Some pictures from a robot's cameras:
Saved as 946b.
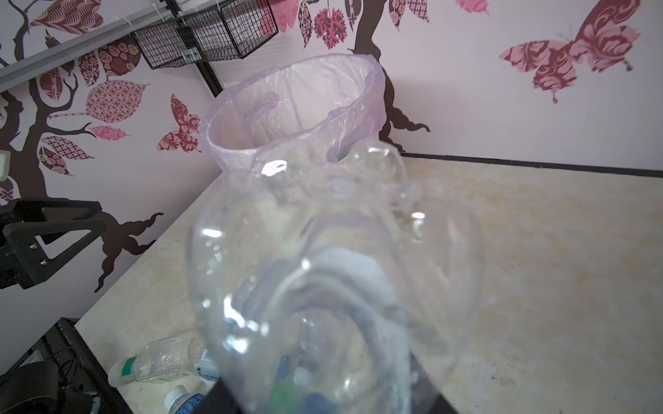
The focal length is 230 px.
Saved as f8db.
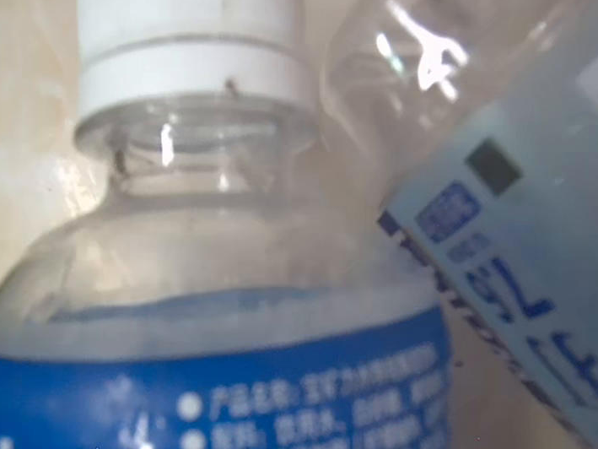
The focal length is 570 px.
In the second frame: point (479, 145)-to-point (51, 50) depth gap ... 2.4 inches
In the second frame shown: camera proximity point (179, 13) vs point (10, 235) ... point (179, 13)
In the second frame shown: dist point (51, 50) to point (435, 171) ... 3.9 inches
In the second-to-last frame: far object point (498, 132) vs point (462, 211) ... point (498, 132)
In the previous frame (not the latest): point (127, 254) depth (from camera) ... 27.5 inches
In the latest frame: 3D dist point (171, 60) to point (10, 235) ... 3.2 inches
